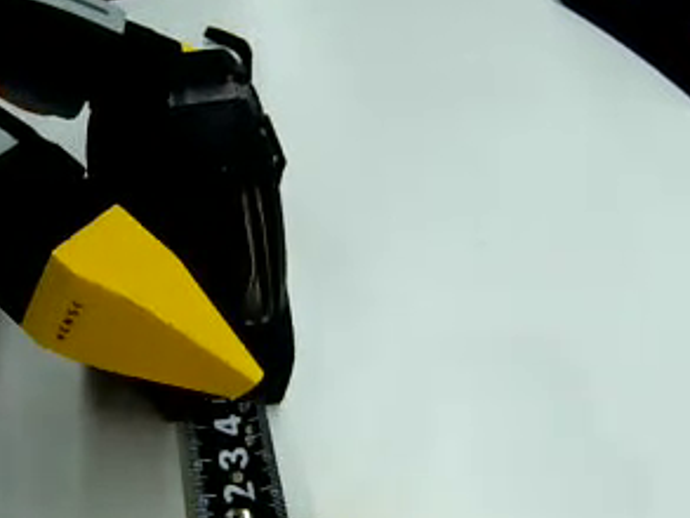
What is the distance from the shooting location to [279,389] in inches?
5.49

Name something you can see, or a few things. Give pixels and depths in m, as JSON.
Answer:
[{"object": "blade", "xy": [234, 483], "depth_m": 0.118}, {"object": "black tape measure", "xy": [198, 215], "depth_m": 0.118}]

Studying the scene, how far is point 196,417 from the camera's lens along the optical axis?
13.0 cm

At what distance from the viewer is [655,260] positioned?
0.648 feet

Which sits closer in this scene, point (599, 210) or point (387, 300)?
point (387, 300)

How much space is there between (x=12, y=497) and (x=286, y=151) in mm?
187

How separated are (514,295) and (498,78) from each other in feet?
0.55

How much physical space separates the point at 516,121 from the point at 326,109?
105 millimetres

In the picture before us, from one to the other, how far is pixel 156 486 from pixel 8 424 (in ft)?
0.20

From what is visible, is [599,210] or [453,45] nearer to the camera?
[599,210]

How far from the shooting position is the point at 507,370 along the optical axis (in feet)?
0.53

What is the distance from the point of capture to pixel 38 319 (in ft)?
0.30

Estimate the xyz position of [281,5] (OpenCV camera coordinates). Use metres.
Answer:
(-0.043, -0.200, 0.357)

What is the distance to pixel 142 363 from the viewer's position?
0.10 m

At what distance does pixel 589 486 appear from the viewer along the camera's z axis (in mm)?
133

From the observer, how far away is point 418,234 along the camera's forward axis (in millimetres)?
199

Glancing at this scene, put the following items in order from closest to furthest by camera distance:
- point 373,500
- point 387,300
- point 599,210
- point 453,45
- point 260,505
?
point 260,505
point 373,500
point 387,300
point 599,210
point 453,45

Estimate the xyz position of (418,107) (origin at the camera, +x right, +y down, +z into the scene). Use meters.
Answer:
(0.042, -0.082, 0.261)
